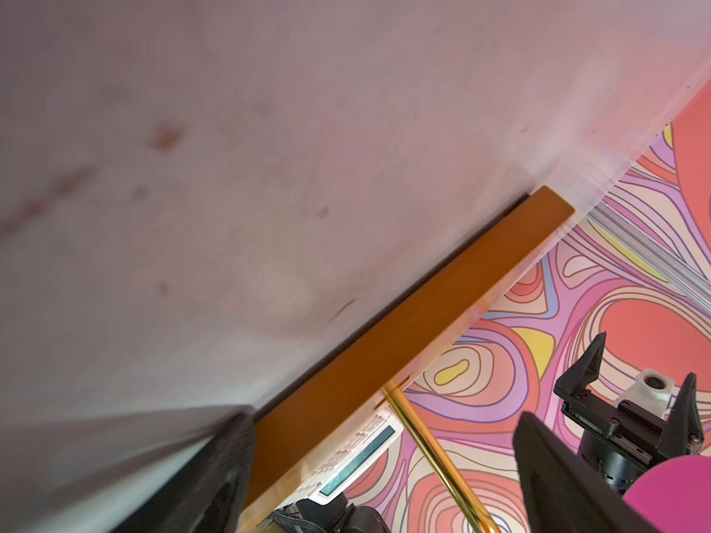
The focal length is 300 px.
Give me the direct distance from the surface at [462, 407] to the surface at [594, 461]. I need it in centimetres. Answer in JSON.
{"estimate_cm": 37.5}

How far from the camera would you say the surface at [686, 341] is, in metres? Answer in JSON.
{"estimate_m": 0.599}

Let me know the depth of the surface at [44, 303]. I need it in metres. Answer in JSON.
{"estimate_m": 0.034}

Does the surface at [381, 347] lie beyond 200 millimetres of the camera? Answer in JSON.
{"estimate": false}

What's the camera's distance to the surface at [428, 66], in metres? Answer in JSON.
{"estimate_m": 0.042}

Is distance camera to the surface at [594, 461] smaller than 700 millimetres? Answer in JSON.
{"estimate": true}

